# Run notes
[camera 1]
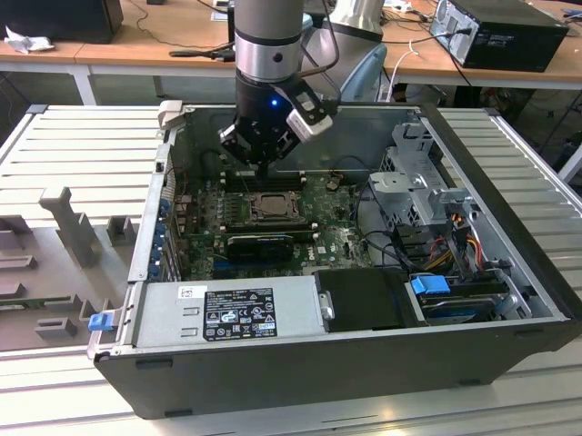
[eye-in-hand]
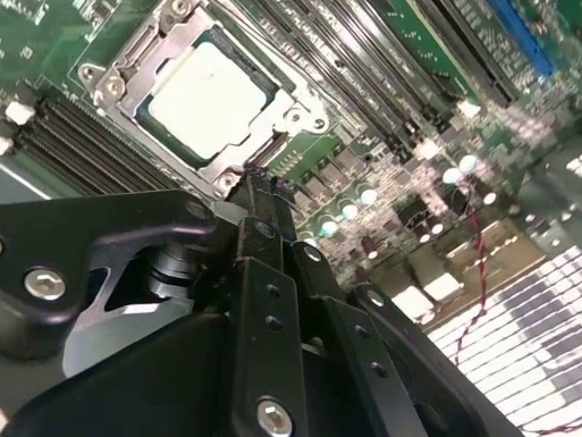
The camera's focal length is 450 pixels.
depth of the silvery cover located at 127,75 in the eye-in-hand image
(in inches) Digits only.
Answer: 7.8
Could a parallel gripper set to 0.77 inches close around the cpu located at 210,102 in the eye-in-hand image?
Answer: No.
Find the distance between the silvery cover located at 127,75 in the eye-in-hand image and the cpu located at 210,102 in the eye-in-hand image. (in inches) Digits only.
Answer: 1.5
